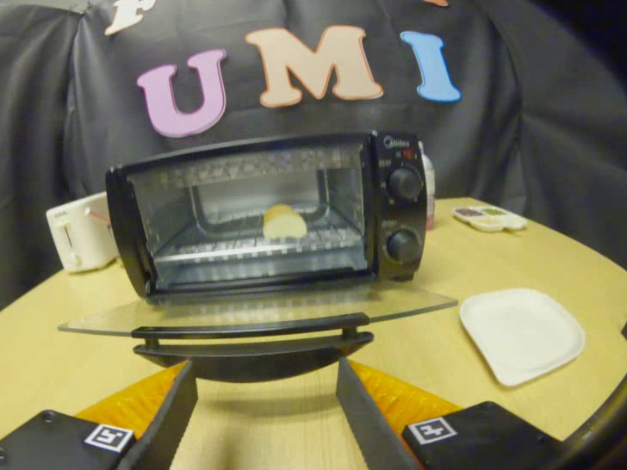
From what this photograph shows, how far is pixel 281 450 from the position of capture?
124 millimetres

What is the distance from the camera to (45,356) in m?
0.179

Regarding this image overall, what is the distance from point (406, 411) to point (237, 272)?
0.278 meters

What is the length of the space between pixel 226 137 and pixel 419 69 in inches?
24.51

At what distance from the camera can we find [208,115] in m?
0.686

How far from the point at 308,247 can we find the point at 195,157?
17.5 cm

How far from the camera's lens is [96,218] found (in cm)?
42.0

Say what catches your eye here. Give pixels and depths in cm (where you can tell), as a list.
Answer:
- handle (254, 361): 12.4 cm
- toaster oven (270, 215)

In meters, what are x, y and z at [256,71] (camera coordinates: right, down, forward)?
(-0.132, -0.519, 0.641)

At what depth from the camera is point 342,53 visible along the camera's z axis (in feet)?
2.057

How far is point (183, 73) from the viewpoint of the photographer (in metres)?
0.633

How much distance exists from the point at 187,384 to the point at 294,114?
743mm

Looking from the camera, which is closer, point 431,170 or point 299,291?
point 299,291

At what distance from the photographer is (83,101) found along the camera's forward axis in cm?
62.0

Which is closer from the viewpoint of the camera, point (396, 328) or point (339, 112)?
point (396, 328)

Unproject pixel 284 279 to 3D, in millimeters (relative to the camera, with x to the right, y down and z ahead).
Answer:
(-32, 57, 314)

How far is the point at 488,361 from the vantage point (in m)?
0.180

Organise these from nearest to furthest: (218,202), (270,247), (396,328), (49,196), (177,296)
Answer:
(396,328)
(177,296)
(270,247)
(218,202)
(49,196)
